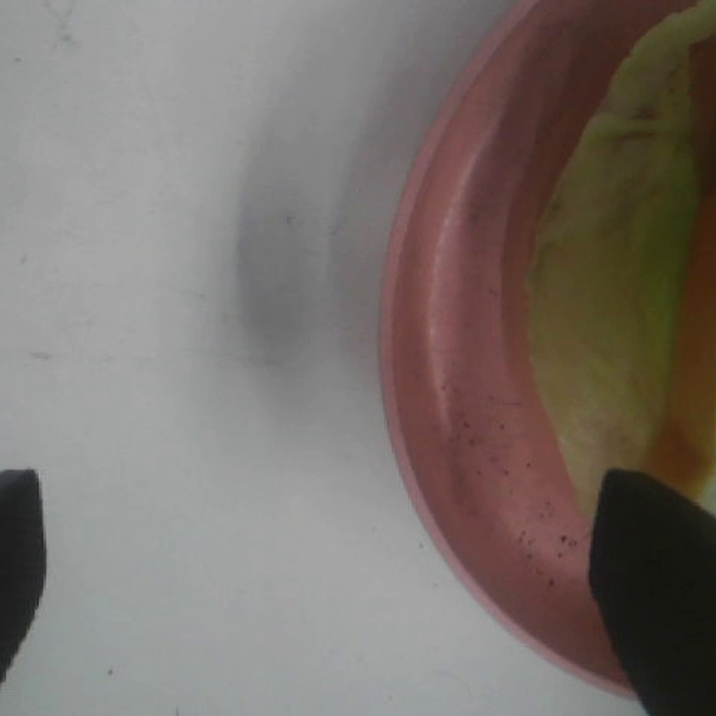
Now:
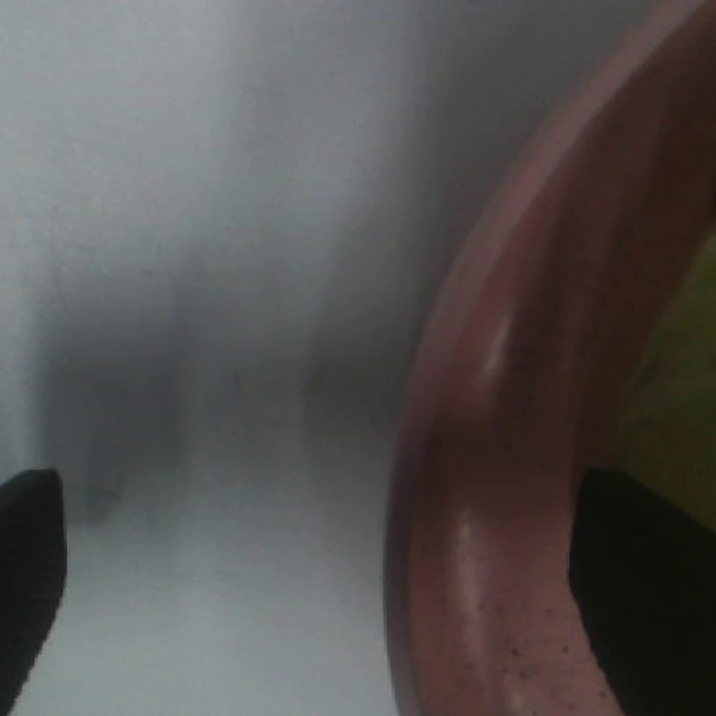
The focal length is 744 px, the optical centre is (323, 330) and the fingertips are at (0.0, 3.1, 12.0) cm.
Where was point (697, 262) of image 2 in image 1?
[584, 134]
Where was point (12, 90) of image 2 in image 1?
out of view
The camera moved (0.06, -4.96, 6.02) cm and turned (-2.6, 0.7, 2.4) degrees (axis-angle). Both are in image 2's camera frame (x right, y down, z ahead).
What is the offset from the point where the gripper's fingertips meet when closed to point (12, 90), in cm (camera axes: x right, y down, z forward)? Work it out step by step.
Same point in image 1: out of view, so can't triangulate
Depth by eye ≈ 11.5 cm
Right of the camera = (x - centre x) × depth / focal length = (12 - 323) × 11.5 / 744 = -4.8 cm
Down from the camera = (y - centre y) × depth / focal length = (90 - 330) × 11.5 / 744 = -3.7 cm
From the fingertips = (right, down, depth) - fingertips = (-4.8, -3.7, 11.5) - (0.0, 3.1, 12.0) = (-4.8, -6.8, -0.5) cm
Is that point where the fingertips would close? no
